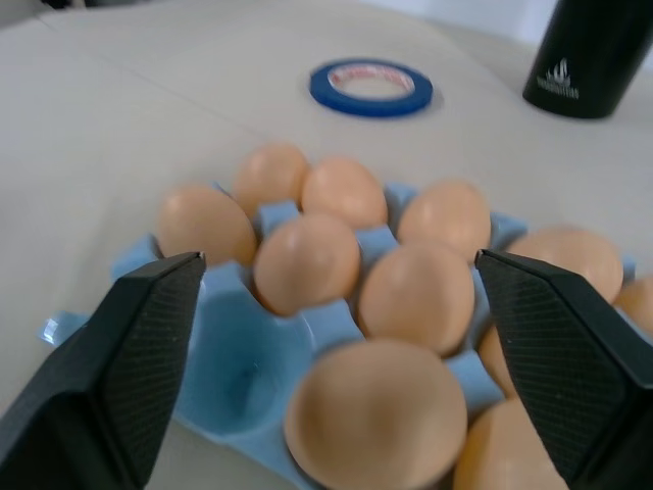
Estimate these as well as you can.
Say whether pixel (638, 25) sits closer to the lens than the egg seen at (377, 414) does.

No

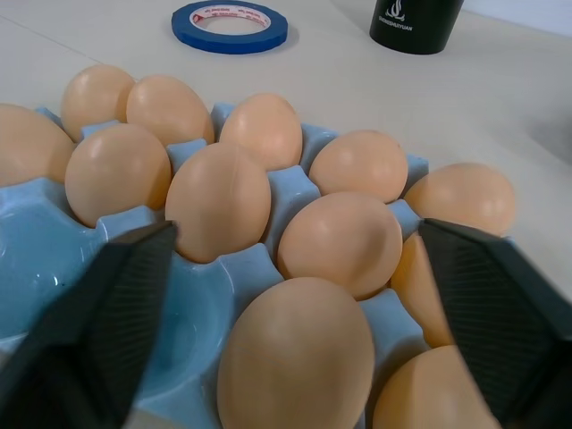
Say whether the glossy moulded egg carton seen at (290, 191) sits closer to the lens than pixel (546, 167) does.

Yes

